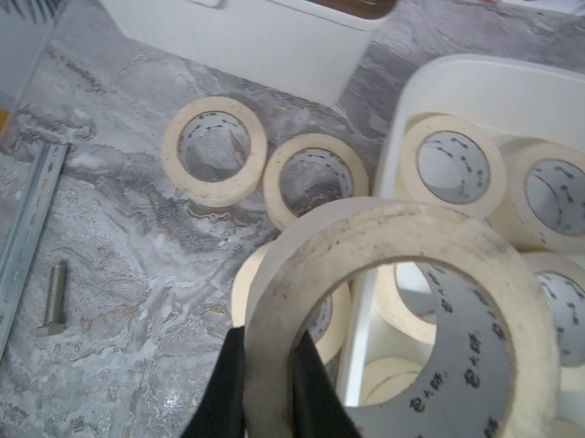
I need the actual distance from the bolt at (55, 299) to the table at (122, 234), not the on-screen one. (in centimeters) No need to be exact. They're about 8 centimeters apart.
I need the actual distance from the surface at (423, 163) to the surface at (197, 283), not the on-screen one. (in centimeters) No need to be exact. They're about 30 centimeters apart.
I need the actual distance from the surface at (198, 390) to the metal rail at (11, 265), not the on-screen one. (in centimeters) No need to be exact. They're about 24 centimeters apart.
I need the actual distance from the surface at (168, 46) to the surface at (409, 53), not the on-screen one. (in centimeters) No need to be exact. They're about 33 centimeters apart.
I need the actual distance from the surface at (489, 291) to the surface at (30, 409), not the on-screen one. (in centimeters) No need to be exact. They're about 39 centimeters apart.
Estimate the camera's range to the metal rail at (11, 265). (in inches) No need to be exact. I'd estimate 10 inches.
